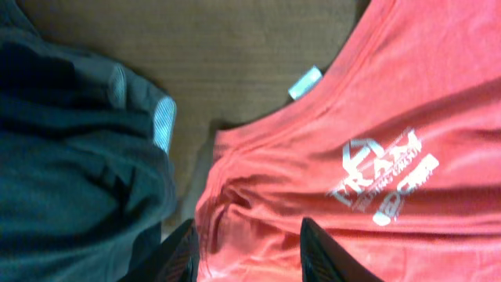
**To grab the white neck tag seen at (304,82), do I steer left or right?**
right

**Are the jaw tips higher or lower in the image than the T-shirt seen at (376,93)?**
lower

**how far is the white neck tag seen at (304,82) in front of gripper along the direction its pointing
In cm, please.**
16.7

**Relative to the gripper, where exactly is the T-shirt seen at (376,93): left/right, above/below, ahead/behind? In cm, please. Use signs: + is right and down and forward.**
[11.6, -0.8, 16.1]

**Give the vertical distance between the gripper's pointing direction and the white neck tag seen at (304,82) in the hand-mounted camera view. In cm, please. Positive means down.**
-1.7

